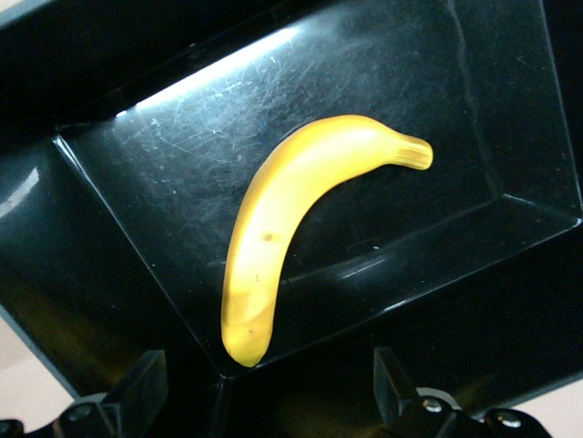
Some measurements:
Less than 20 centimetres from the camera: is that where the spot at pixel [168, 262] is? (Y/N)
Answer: N.
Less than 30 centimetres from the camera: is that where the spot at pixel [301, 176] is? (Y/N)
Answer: Y.
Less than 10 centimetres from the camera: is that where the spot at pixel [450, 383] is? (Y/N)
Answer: N.
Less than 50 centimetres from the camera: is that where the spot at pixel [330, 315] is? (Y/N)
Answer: Y.
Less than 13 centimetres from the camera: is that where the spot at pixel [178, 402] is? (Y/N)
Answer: N.
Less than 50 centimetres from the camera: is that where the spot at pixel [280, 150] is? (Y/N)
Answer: Y.
